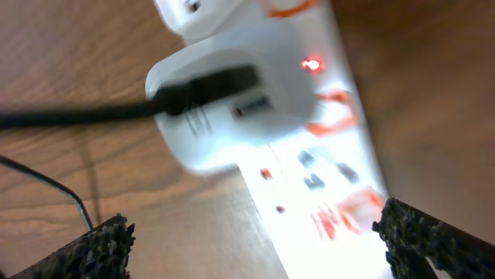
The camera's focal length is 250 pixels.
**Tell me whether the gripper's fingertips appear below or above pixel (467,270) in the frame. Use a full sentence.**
In the frame, the gripper's fingertips are above pixel (467,270).

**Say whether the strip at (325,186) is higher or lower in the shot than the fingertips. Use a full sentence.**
In the shot, the strip at (325,186) appears higher than the fingertips.

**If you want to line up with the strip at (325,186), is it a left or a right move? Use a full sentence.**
With respect to the fingers, the strip at (325,186) is located on the right.

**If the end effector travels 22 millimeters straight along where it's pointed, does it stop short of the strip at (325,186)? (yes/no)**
Yes

